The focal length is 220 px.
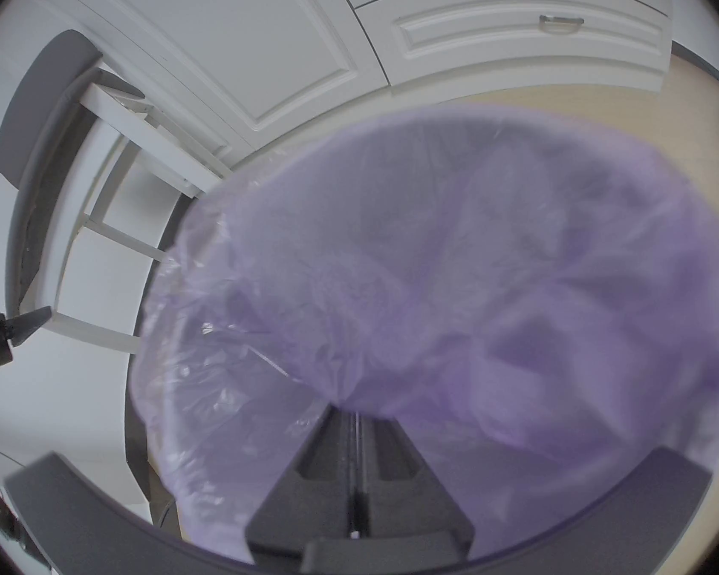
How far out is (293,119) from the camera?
0.45 metres

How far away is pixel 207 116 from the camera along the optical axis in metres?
0.40

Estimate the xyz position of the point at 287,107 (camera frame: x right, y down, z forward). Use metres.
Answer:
(-0.169, -0.427, 0.418)

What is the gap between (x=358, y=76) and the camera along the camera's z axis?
1.150 ft

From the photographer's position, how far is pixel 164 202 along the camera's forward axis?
73.2cm

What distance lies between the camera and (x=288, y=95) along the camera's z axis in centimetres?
38.8

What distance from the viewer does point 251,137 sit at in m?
0.48

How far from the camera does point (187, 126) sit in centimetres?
41.0

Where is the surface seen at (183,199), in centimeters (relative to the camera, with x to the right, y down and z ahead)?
(-82.6, -40.7, 81.2)

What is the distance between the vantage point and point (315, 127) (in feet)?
1.60

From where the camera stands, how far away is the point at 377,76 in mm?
349

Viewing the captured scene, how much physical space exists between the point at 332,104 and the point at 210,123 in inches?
13.01

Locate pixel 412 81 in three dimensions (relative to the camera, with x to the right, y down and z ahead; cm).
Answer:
(11.9, -44.2, 36.1)
